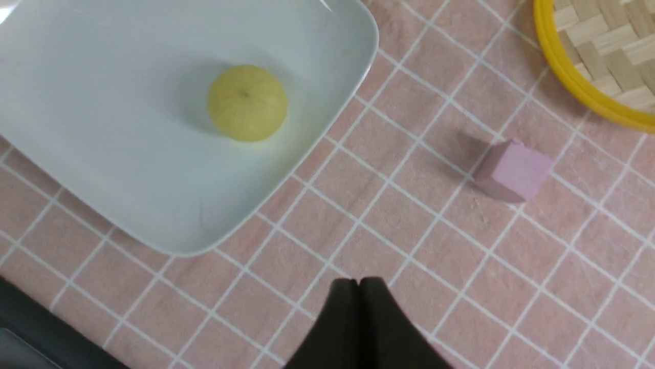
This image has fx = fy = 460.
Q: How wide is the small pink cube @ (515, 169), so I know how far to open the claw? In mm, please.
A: 45
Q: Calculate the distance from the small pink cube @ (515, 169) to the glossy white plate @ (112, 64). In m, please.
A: 0.309
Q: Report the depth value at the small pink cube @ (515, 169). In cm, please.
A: 33.2
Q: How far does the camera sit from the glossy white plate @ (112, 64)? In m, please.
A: 0.354
